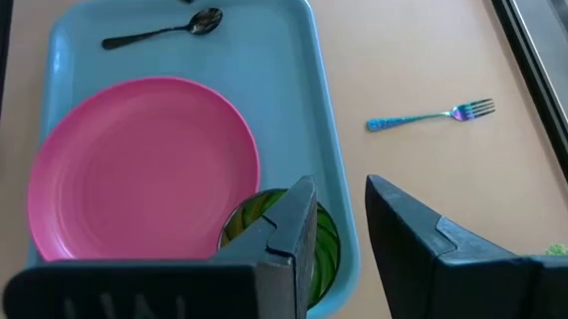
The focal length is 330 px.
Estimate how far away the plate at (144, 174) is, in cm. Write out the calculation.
Physical size ~ 24.6 cm
Edge pixels: (33, 169), (258, 167)
Size in pixels = sqrt((258 - 33)**2 + (169 - 167)**2) = 225 px
Depth = focal length * physical size / size in pixels = 330 * 24.6 / 225 = 36.1 cm
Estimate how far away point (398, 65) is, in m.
0.479
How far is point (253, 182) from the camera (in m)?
0.380
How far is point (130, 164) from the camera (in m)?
0.391
